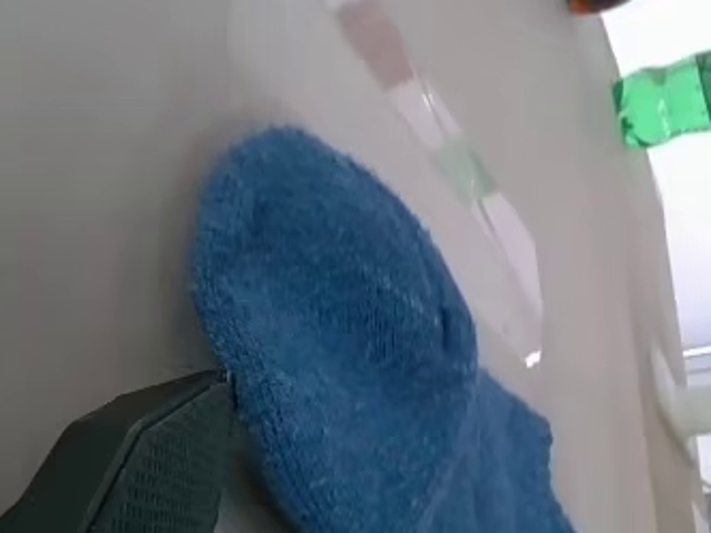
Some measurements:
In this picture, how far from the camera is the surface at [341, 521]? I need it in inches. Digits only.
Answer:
4.4
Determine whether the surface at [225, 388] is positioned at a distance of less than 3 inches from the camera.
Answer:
no
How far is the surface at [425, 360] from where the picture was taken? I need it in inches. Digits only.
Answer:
5.4
